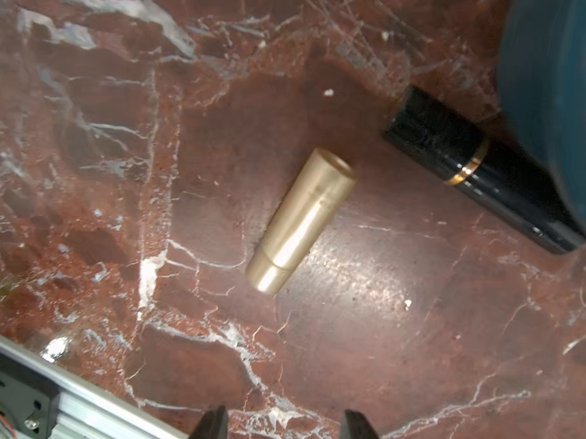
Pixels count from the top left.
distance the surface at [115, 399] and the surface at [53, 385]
about 5.0 cm
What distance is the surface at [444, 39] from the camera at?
about 11.6 cm
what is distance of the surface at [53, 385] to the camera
about 22.8 cm
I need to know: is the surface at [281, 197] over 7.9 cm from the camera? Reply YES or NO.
YES
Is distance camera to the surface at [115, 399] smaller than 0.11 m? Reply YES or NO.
NO
